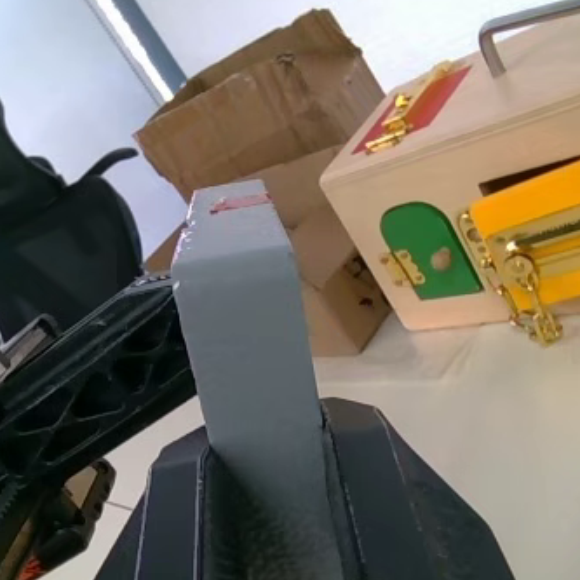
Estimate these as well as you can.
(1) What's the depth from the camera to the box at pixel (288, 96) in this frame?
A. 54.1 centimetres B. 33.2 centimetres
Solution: A
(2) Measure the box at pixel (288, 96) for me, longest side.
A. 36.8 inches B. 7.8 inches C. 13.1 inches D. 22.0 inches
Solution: B
